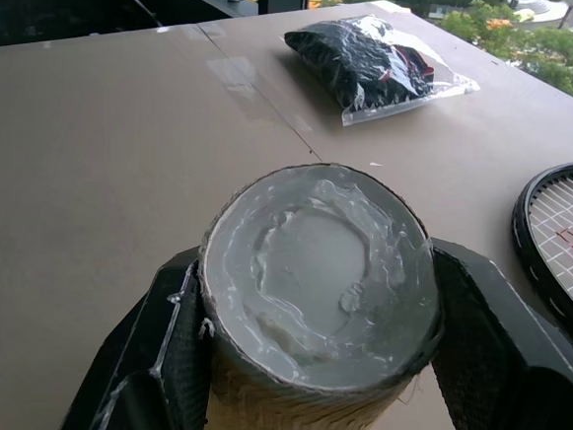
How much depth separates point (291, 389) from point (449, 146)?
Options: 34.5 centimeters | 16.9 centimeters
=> 34.5 centimeters
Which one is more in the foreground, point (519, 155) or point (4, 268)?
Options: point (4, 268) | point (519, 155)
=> point (4, 268)
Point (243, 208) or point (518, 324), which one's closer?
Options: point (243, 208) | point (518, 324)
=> point (518, 324)
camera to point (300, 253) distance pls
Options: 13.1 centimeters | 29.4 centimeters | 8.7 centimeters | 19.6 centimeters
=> 8.7 centimeters
